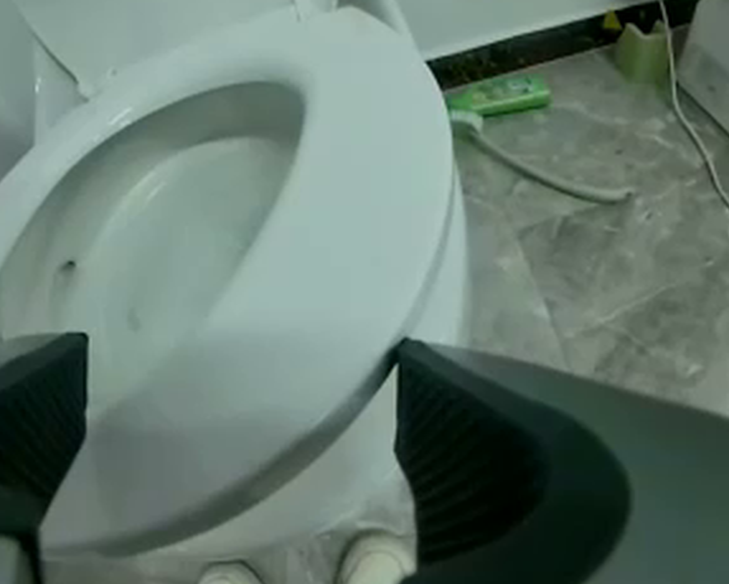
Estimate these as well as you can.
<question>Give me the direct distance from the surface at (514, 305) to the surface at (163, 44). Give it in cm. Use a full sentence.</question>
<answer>Measured point to point, the surface at (514, 305) and the surface at (163, 44) are 60.2 cm apart.</answer>
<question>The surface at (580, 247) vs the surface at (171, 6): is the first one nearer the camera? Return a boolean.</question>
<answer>false</answer>
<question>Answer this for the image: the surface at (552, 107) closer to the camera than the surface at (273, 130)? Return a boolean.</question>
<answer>false</answer>
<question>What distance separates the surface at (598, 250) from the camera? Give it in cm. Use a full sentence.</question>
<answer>Measured from the camera, the surface at (598, 250) is 62.9 cm away.</answer>
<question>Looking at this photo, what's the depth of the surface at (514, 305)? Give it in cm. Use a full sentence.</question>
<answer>The estimated depth of the surface at (514, 305) from the camera is 61.6 cm.</answer>
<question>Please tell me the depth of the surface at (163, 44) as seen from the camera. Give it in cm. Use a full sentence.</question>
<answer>As far as I can tell, the surface at (163, 44) is 30.6 cm from the camera.</answer>
